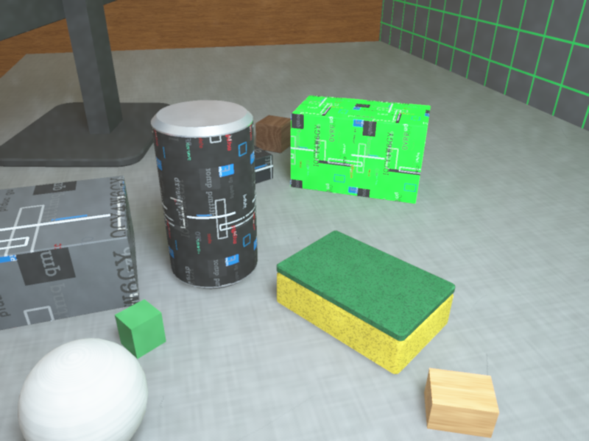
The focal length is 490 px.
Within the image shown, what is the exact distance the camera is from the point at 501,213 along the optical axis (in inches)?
17.96

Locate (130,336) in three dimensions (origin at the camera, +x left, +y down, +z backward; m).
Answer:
(0.096, 0.068, -0.286)

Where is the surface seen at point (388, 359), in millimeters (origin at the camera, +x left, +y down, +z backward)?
(-54, 80, -280)

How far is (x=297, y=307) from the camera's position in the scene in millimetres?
323

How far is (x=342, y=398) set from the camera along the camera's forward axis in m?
0.269

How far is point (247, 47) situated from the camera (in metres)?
1.159

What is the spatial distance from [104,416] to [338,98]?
0.385m

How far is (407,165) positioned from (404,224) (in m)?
0.058

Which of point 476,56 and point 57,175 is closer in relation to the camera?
point 57,175

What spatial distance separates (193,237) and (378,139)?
21.0cm

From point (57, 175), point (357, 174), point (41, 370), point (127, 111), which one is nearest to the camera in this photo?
point (41, 370)

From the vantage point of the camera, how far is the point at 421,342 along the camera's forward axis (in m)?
0.294

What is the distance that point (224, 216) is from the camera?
32.2cm

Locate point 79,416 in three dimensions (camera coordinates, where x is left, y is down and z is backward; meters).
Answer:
(0.091, 0.083, -0.205)

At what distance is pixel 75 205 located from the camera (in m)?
0.345

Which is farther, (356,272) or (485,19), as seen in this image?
(485,19)

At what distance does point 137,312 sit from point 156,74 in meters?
0.723

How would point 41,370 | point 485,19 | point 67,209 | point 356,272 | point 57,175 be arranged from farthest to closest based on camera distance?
point 485,19 > point 57,175 > point 67,209 > point 356,272 > point 41,370

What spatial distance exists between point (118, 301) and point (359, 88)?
2.069 ft

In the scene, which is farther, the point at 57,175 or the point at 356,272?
the point at 57,175

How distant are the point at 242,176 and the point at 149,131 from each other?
0.341 m

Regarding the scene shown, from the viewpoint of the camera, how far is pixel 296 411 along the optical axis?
0.857ft

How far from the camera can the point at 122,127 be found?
2.049 feet
